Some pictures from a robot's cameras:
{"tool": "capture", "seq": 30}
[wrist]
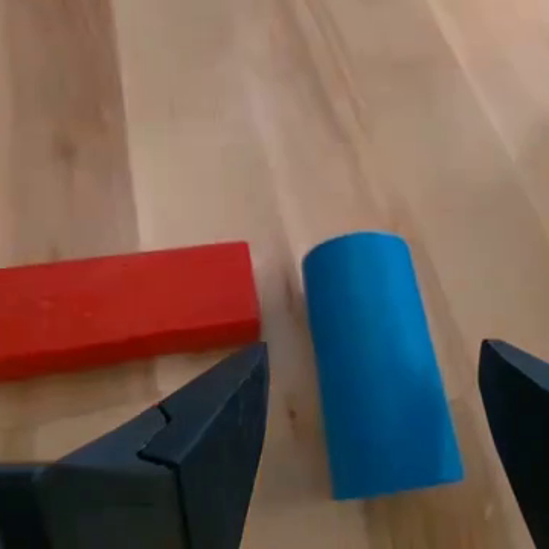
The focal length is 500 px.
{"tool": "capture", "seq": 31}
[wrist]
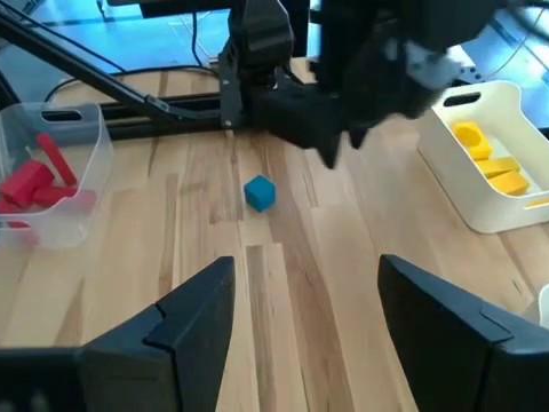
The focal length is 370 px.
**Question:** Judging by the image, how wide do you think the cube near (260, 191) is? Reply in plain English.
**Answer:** The true width of the cube near (260, 191) is 4.3 centimeters.

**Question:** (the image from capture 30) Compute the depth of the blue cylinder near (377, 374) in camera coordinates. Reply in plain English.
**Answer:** The depth of the blue cylinder near (377, 374) is 11.4 centimeters.

